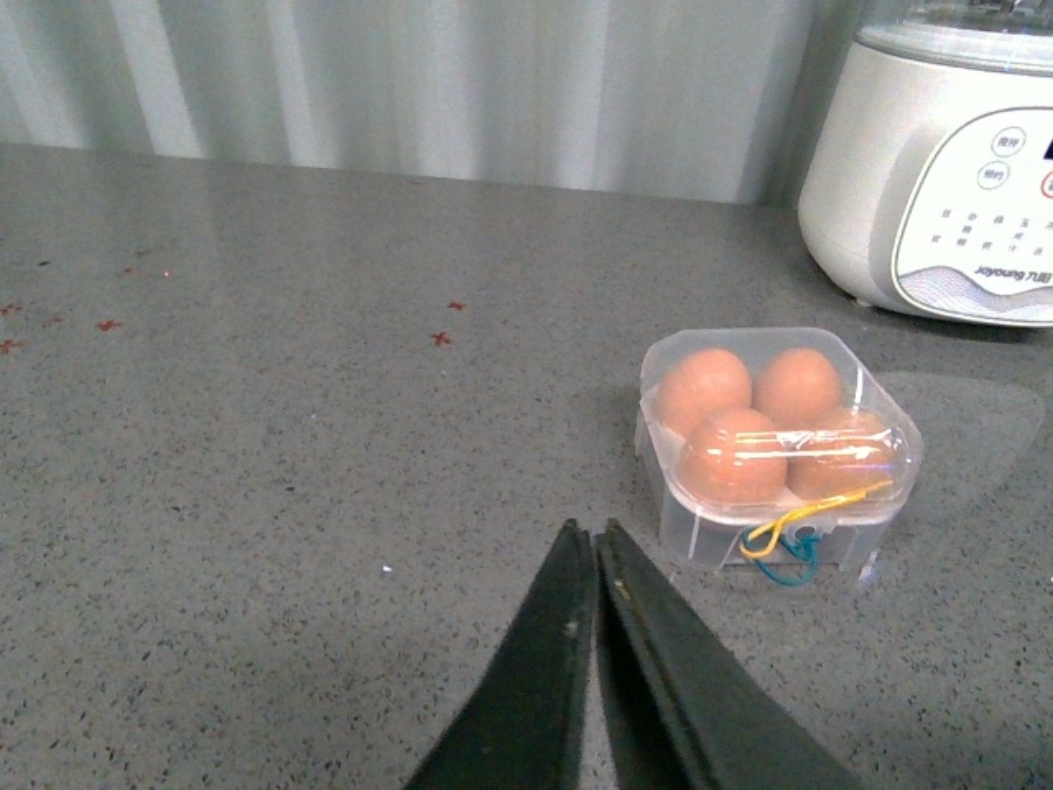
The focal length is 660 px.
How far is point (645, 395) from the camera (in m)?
0.30
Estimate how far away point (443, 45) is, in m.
0.63
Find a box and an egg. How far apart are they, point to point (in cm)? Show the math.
Box: pixel (765, 427), depth ≈ 25.3 cm
Egg: pixel (711, 382), depth ≈ 28.7 cm
Difference in the image plane ≈ 2.1 cm
Depth difference = 28.7 - 25.3 = 3.4 cm
Straight-line distance = sqrt(difference in the image plane^2 + depth difference^2) = sqrt(2.1^2 + 3.4^2) = 4.0 cm
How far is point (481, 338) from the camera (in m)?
0.42
